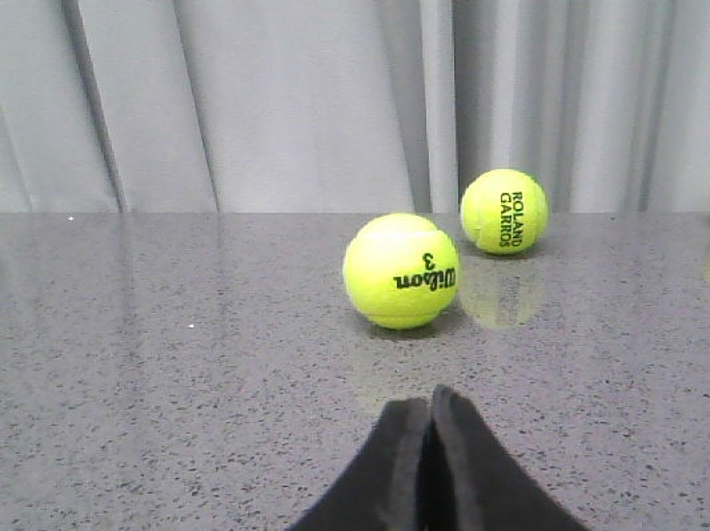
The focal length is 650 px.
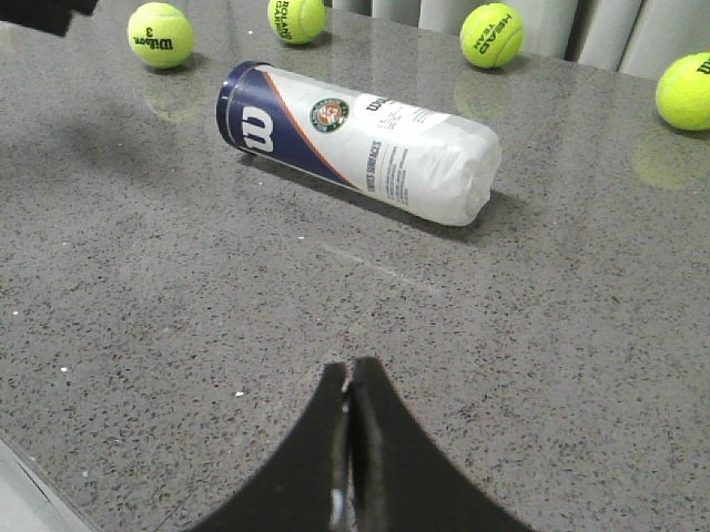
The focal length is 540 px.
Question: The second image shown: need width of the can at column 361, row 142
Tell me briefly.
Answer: It measures about 7.0 cm.

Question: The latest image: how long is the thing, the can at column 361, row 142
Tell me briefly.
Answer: 22.2 cm, roughly.

